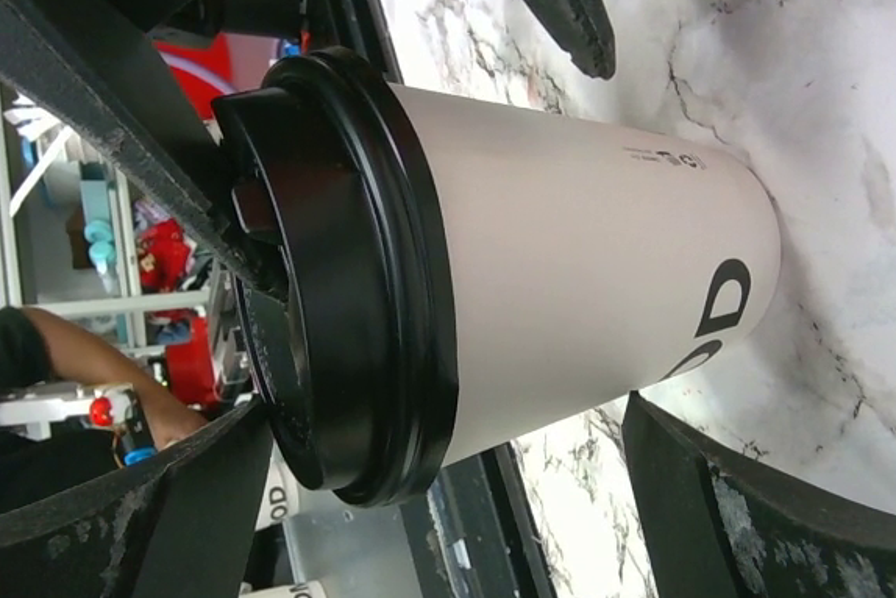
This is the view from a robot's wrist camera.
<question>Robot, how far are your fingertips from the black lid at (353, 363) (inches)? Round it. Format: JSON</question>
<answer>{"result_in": 2}</answer>
